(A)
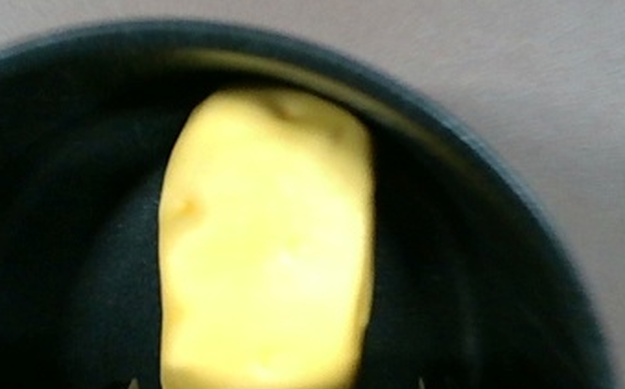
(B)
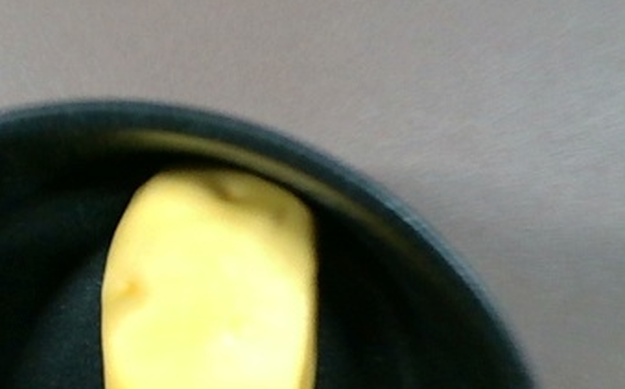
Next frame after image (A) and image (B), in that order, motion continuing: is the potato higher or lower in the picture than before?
Lower
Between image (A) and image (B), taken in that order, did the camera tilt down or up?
Up
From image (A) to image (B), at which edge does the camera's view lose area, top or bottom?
Bottom
